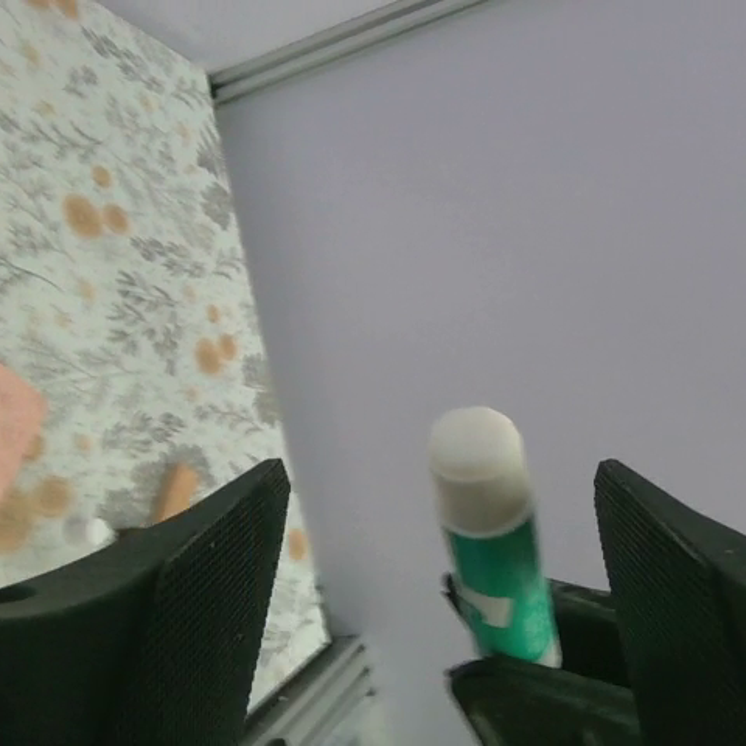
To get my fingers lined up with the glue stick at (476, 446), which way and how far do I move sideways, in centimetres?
right: 0.6
